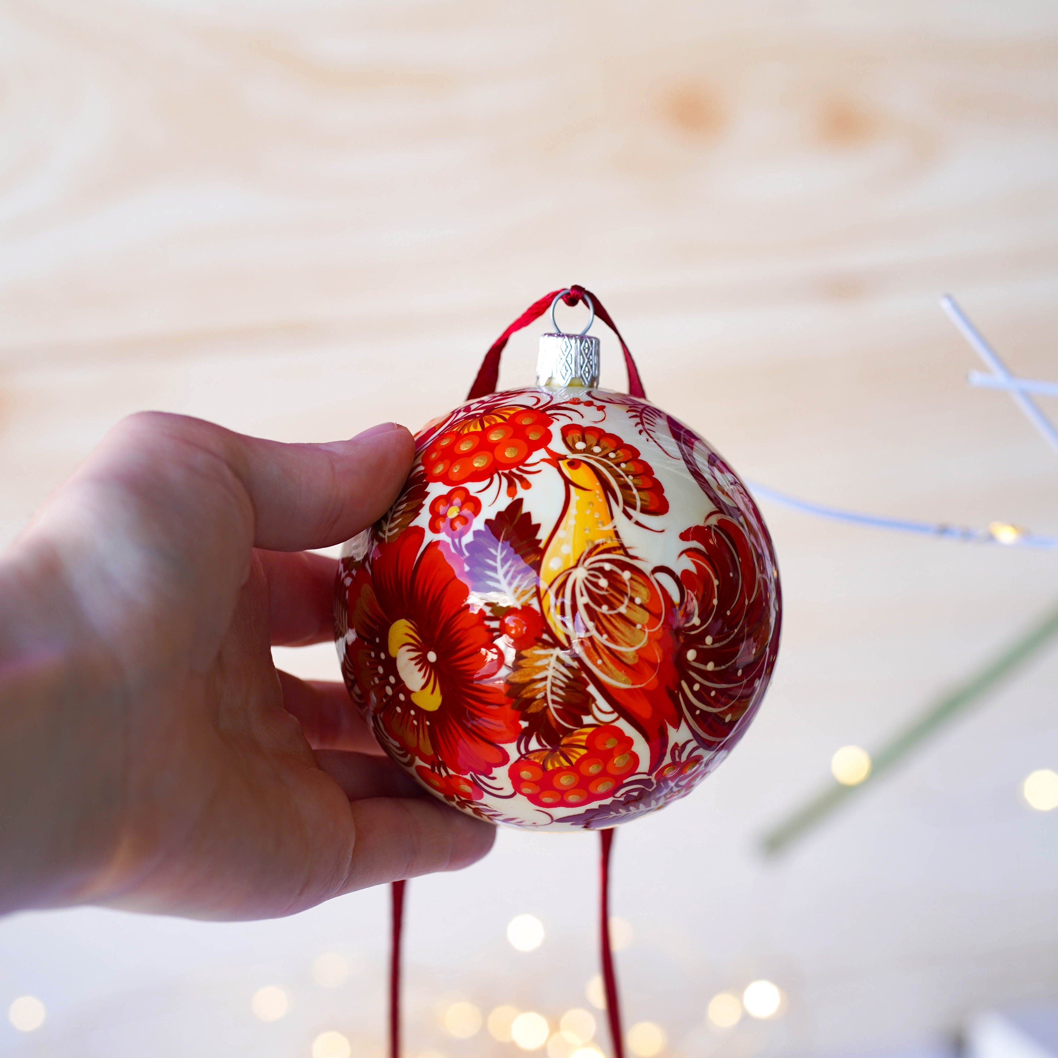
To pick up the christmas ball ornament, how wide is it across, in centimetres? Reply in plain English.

roughly 7.8cm

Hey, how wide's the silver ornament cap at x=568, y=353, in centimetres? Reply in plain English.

Roughly 1.1cm.

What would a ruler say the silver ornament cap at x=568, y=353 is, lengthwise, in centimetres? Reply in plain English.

Around 1.9cm long.

